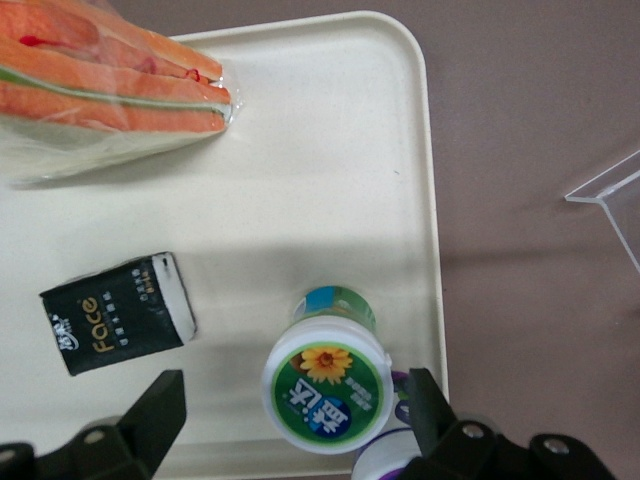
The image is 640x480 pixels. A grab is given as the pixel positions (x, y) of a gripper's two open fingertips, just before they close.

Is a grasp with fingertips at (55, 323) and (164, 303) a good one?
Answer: No

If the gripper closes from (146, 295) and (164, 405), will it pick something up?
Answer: No

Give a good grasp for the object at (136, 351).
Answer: [[108, 250], [150, 362]]

